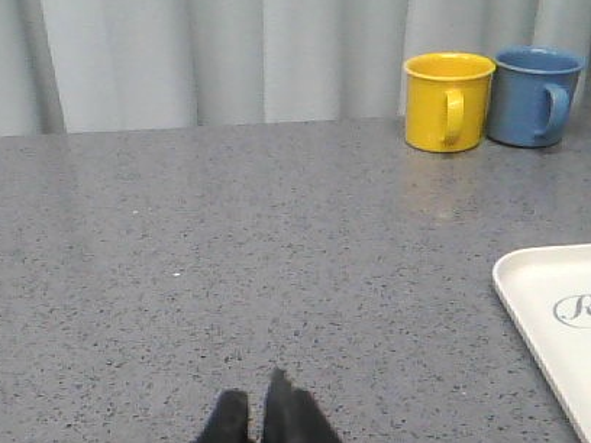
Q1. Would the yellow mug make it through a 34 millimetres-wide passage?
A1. No

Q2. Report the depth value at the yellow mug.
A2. That's 585 millimetres.

